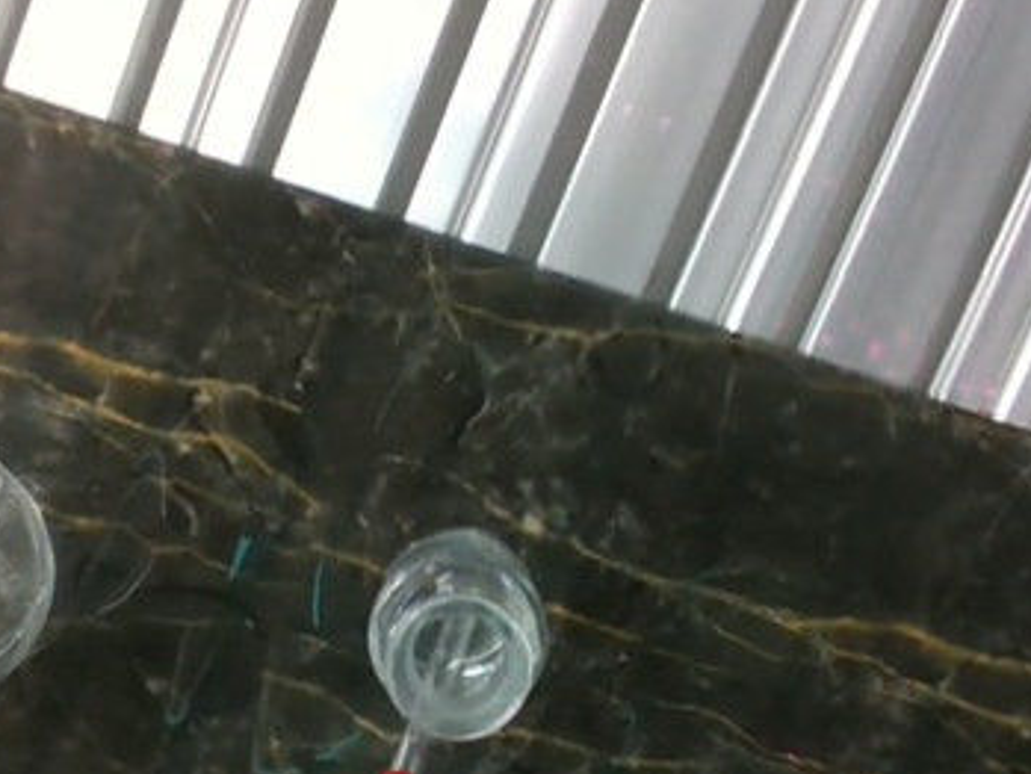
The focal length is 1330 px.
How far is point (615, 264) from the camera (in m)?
0.378
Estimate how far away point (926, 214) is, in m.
0.374
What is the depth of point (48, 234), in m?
0.379
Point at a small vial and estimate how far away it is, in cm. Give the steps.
Position in the image: (456, 627)
Edge pixels: (379, 675), (535, 597)
Apparent size = sqrt((535 - 379)^2 + (675 - 597)^2) = 174 px
Actual size ≈ 4.4 cm
Depth = focal length * actual size / apparent size = 1330 * 4.4 / 174 = 33.6 cm
